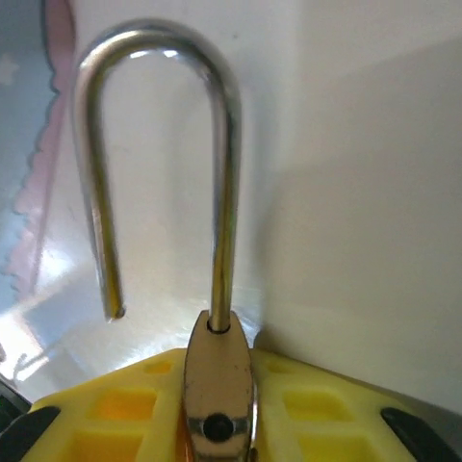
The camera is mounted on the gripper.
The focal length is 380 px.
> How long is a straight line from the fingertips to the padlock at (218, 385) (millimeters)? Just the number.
25
